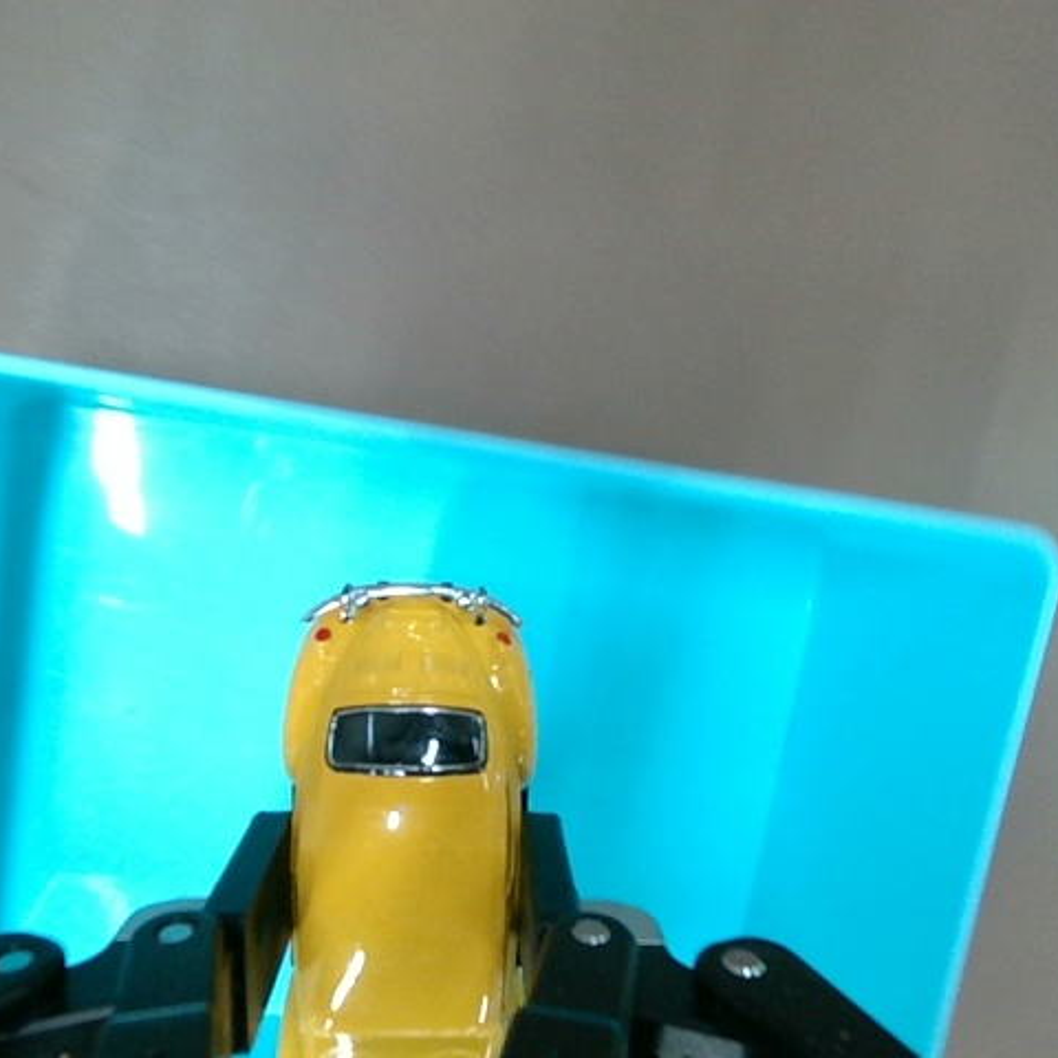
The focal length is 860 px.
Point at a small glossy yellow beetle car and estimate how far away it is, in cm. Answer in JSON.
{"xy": [411, 717], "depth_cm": 13.9}
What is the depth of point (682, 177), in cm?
30.6
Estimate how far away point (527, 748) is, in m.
0.16
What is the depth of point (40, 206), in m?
0.28
